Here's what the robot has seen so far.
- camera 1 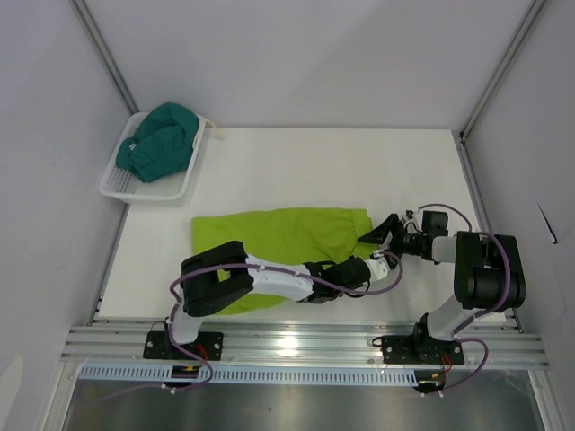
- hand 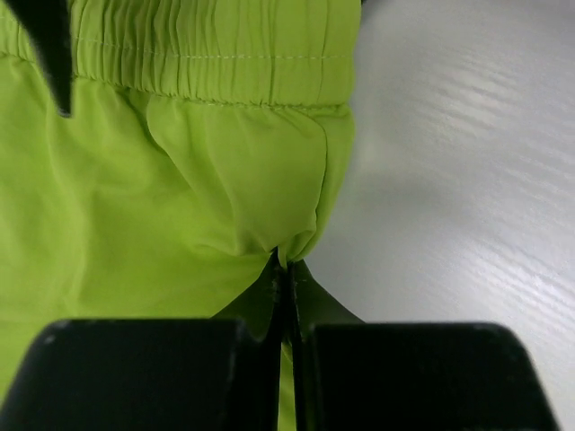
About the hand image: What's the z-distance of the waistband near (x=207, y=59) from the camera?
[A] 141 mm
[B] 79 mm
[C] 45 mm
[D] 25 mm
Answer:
[A] 141 mm
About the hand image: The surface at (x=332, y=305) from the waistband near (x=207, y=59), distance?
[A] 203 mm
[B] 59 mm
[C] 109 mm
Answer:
[C] 109 mm
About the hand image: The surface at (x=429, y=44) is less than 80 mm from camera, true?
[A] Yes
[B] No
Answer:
[B] No
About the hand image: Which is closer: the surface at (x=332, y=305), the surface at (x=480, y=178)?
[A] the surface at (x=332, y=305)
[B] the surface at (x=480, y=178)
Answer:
[A] the surface at (x=332, y=305)
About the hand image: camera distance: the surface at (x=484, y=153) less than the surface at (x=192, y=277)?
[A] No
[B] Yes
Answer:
[B] Yes
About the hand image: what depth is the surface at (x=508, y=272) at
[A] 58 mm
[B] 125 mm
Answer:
[B] 125 mm
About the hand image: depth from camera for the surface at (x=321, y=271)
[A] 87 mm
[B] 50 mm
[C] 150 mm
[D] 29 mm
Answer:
[C] 150 mm
